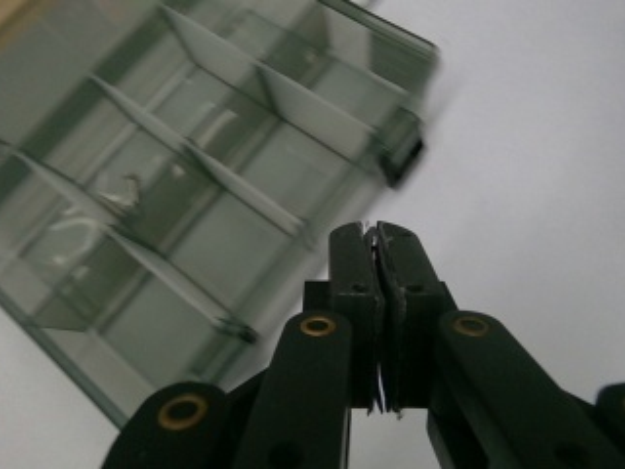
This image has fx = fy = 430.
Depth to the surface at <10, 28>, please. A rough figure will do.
27 cm
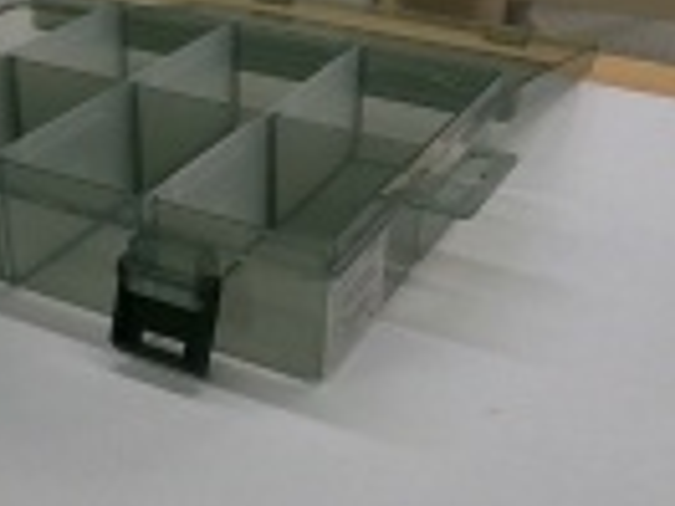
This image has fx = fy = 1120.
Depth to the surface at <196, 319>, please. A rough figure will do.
26 cm
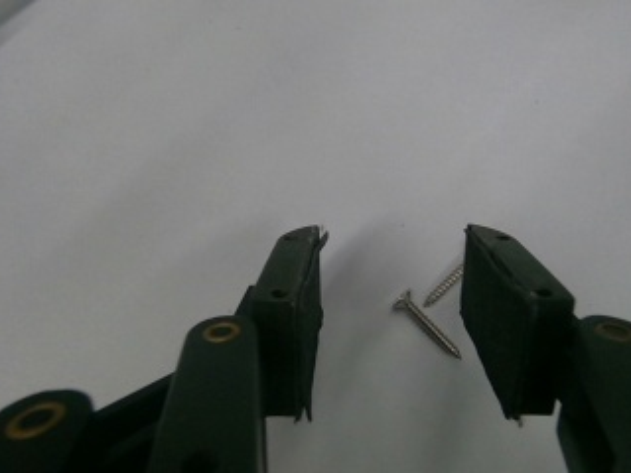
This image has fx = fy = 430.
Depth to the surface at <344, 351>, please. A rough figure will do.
12 cm
